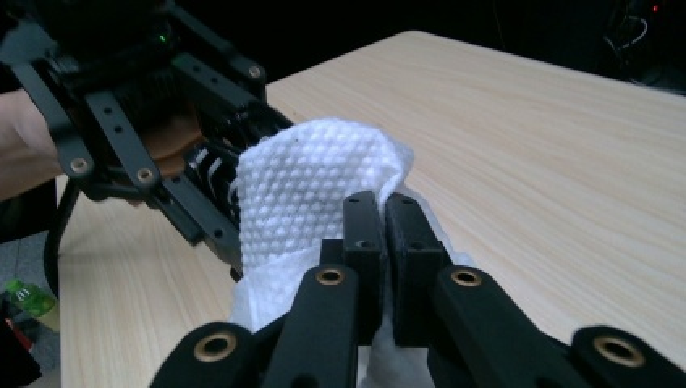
What's the camera's distance to the spot at pixel x=125, y=335? Round it.
25 centimetres

Find the distance between the spot at pixel x=424, y=71 and the camera. Round it.
50 centimetres

Depth reading at the spot at pixel x=550, y=99? Round it.
40 centimetres

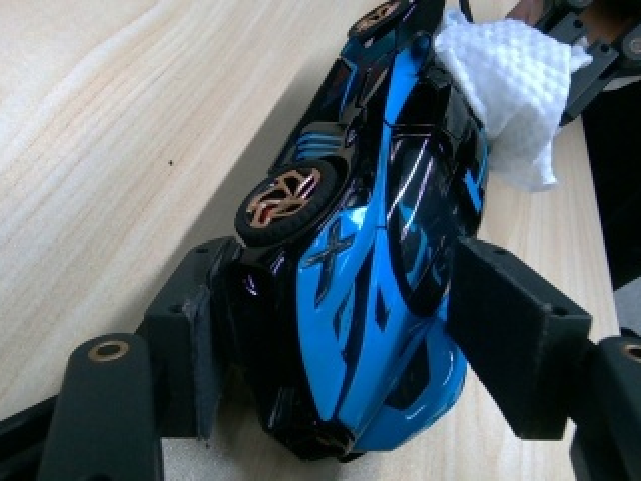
What's the camera's distance to the spot at pixel x=265, y=153? Round it.
14 centimetres

Find the distance between the spot at pixel x=321, y=133 and the camera. Round it.
10 centimetres

Depth reading at the spot at pixel x=99, y=225? Round it.
11 centimetres

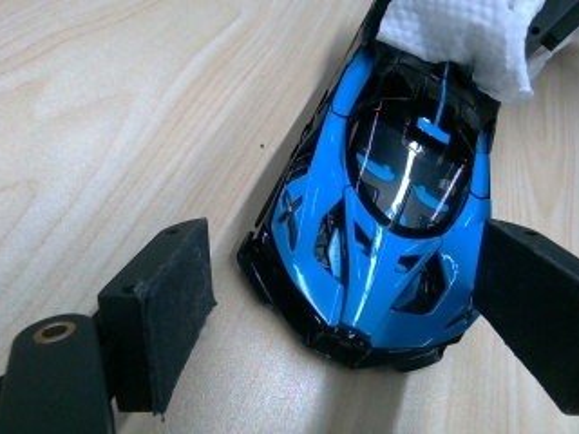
What's the camera's distance to the spot at pixel x=398, y=246? Round it.
10 centimetres

Find the distance between the spot at pixel x=194, y=335 and the camera. Round it.
8 centimetres

Depth reading at the spot at pixel x=286, y=328? Round it.
11 centimetres

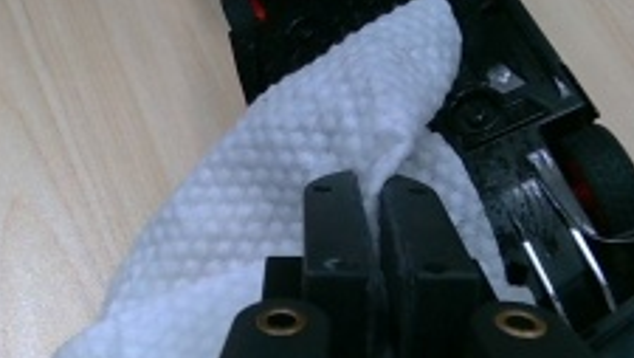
What's the camera's distance to the spot at pixel x=32, y=71? Round it.
18 centimetres

Find the distance between the spot at pixel x=291, y=224 and the camera. Round it.
10 centimetres

Depth reading at the spot at pixel x=77, y=102? Round it.
17 centimetres

